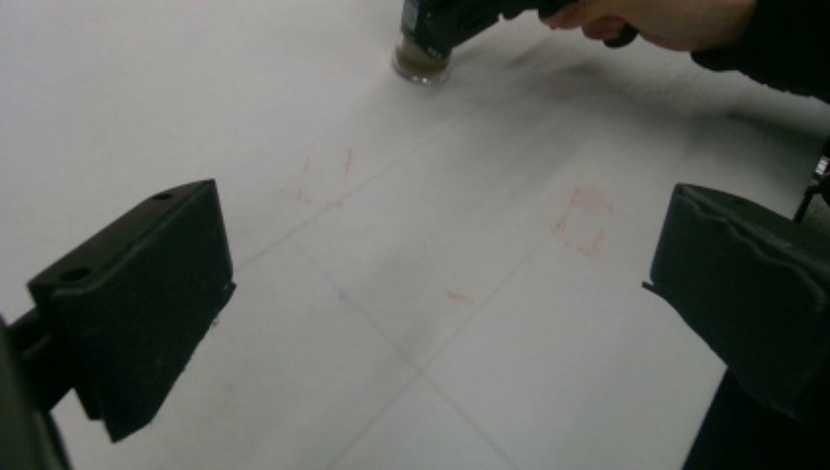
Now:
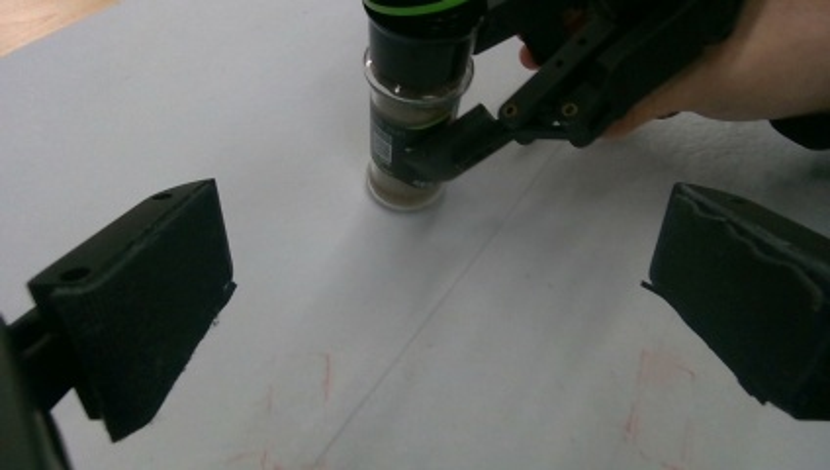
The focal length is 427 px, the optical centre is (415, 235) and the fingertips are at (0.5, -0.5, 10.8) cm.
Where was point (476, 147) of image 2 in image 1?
[476, 13]
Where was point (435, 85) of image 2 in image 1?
out of view
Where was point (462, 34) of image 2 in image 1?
out of view
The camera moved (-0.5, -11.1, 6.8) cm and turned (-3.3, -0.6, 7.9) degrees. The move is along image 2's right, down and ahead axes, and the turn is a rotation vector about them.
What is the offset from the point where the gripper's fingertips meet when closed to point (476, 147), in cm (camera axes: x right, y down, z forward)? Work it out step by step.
In image 1: (476, 13)
Lens distortion: small
Without the rotation = (476, 13) rotated by (3.3, 0.6, -7.9) degrees = (449, -26)
Parallax in y = -26 − 147 = -173 px
Pixels from centre = -26 − 235 = -261 px
Depth = (focal length × move down − pixels from centre × move ahead) ÷ parallax = (427 × (-11.1) − (-261) × 6.8) ÷ (-173) = (-4739.7 − (-1774.8)) ÷ (-173) = -2964.9 ÷ (-173) = 17.1 cm
Right of the camera = (x − centre x) × depth ÷ focal length = (476 − 415) × 17.1 ÷ 427 = 2.4 cm
Down from the camera = (y − centre y) × depth ÷ focal length = (147 − 235) × 17.1 ÷ 427 = -3.5 cm
From the fingertips = (right, down, depth) − fingertips = (2.4, -3.5, 17.1) − (0.5, -0.5, 10.8) = (1.9, -3.0, 6.3) cm
If I closed now, would that point be between the fingertips? no
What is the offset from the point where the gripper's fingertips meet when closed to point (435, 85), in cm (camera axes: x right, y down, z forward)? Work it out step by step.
In image 1: out of view, so can't triangulate
Depth ≈ 14.9 cm
Right of the camera = (x − centre x) × depth ÷ focal length = (435 − 415) × 14.9 ÷ 427 = 0.7 cm
Down from the camera = (y − centre y) × depth ÷ focal length = (85 − 235) × 14.9 ÷ 427 = -5.2 cm
From the fingertips = (right, down, depth) − fingertips = (0.7, -5.2, 14.9) − (0.5, -0.5, 10.8) = (0.2, -4.7, 4.1) cm
If I closed now, would that point be between the fingertips? no
